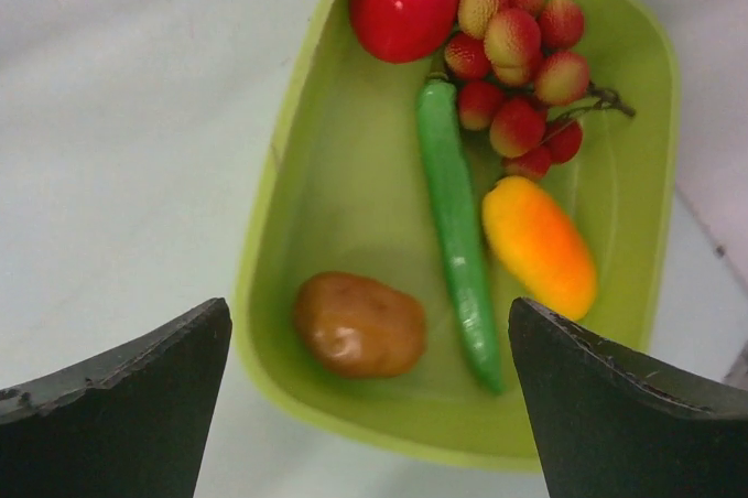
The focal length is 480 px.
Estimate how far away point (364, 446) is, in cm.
33.3
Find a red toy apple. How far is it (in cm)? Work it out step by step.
Position in the image: (403, 15)
Edge pixels: (351, 24), (453, 24)
Size in pixels = 453 - 351 = 102 px
Actual size ≈ 7.0 cm
Depth = focal length · actual size / size in pixels = 480 · 7.0 / 102 = 32.9 cm
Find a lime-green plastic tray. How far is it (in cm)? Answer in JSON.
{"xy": [342, 217], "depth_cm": 34.2}
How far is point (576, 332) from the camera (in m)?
0.110
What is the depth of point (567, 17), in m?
0.339
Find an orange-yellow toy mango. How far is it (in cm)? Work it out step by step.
Position in the image: (540, 249)
Edge pixels: (492, 189), (590, 305)
Size in pixels = √((590 - 492)² + (305 - 189)²) = 152 px
Actual size ≈ 11.4 cm
Depth = focal length · actual size / size in pixels = 480 · 11.4 / 152 = 36.0 cm
